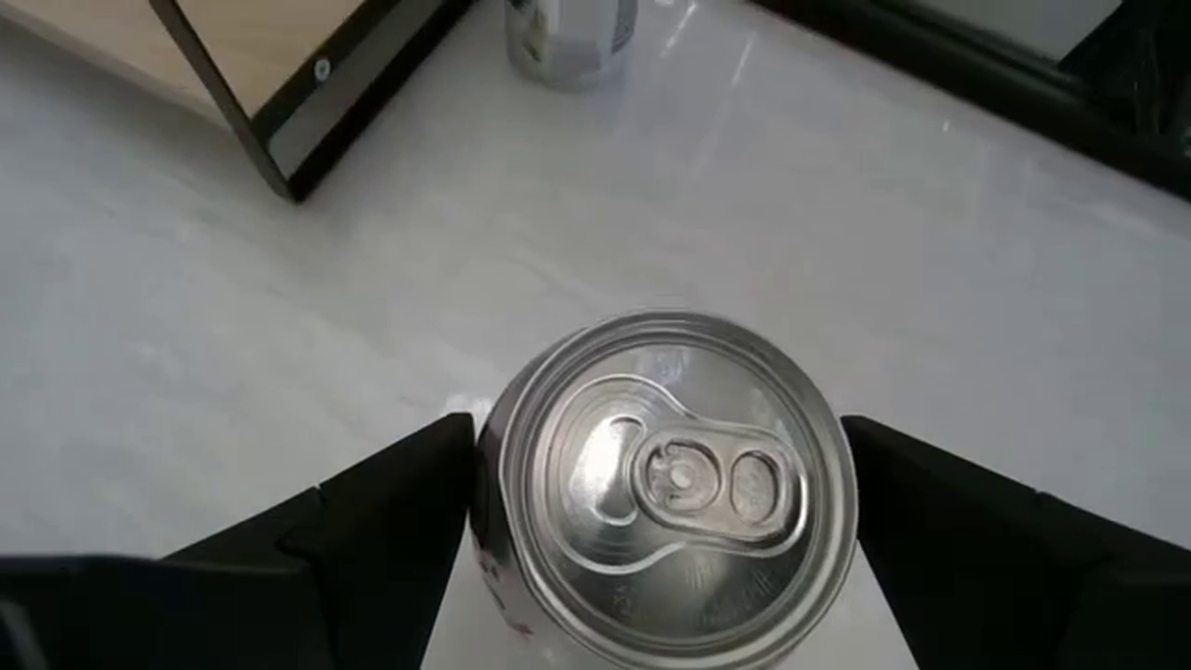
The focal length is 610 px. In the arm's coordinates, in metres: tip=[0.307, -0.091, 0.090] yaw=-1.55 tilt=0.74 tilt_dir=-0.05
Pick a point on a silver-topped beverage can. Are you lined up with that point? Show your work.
Silver-topped beverage can: at (665, 486)
Going straight down, the gripper lands at: (657, 441)
Error right in the picture ~ -0.002 m
Error up in the picture ~ -0.011 m
Picture right, in the arm's axes = (cos(yaw), sin(yaw)) = (cos(-1.55), sin(-1.55)) = (0.021, -1.000)
Picture up, in the arm's axes = (-sin(yaw), cos(yaw)) = (1.000, 0.021)
Move = error right * picture right + error up * picture up = -0.002 * (0.021, -1.000) + (-0.011) * (1.000, 0.021) = (-0.011, 0.002) m
New position = tip + move = (0.307, -0.091) + (-0.011, 0.002) = (0.296, -0.089) m
Distance to move = sqrt((-0.011)**2 + 0.002**2) = 0.011 m
Lined up (within 0.02 m)? 0.011 < 0.02, so yes
